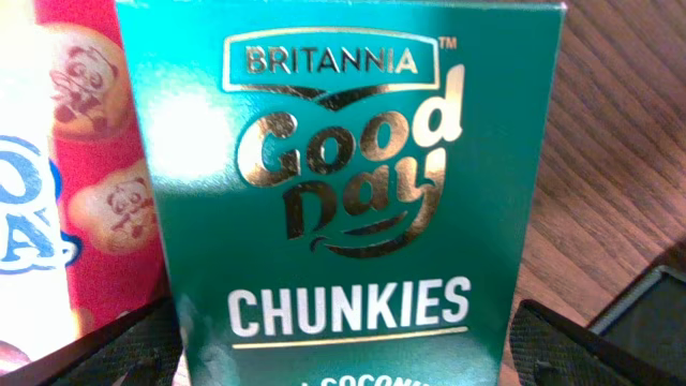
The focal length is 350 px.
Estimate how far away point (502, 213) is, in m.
0.076
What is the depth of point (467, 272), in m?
0.080
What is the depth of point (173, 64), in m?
0.060
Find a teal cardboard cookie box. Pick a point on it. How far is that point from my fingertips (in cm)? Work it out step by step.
Where the fingertips would meet: pixel (341, 317), depth ≈ 9.5 cm
Teal cardboard cookie box: pixel (341, 116), depth ≈ 6.6 cm
Ahead = object depth − fingertip depth = 6.6 − 9.5 = -2.9 cm
Right of the fingertips ≈ 0.0 cm
Down from the fingertips ≈ -4.8 cm
Total distance = √(ahead² + right² + down²) = √((-2.9)² + 0.0² + (-4.8)²) = 5.6 cm
